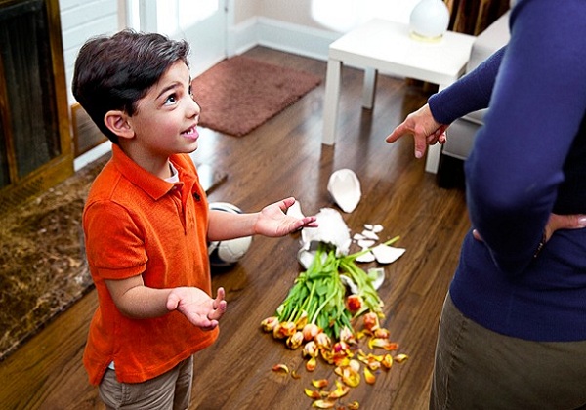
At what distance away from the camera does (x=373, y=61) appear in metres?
2.99

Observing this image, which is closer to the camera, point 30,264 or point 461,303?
point 461,303

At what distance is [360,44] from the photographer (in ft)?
10.1

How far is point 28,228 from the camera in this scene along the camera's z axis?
2.50 meters

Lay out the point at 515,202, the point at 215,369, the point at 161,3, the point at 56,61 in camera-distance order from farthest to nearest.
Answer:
the point at 161,3 > the point at 56,61 > the point at 215,369 > the point at 515,202

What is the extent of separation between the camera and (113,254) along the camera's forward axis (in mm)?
1163

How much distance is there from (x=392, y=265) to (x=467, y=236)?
4.70 feet

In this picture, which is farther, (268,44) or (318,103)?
(268,44)

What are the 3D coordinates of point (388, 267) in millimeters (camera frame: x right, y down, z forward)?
(320, 212, 2479)

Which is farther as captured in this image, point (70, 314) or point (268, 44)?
point (268, 44)

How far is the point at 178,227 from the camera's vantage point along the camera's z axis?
126cm

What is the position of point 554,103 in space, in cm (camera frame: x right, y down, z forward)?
(25, -10, 70)

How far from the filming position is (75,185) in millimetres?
2777

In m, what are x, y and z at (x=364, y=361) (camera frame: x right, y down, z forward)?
(0.20, 0.44, 2.06)

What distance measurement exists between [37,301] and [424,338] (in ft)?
3.76

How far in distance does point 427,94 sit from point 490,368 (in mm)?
2989

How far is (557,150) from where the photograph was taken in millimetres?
702

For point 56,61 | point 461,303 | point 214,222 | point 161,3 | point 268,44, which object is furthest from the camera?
point 268,44

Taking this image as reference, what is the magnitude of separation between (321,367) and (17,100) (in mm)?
1387

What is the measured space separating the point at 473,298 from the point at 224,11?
3.27 metres

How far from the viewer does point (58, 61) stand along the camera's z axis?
261cm

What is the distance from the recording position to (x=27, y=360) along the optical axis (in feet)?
6.54

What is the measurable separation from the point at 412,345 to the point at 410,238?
0.58 m
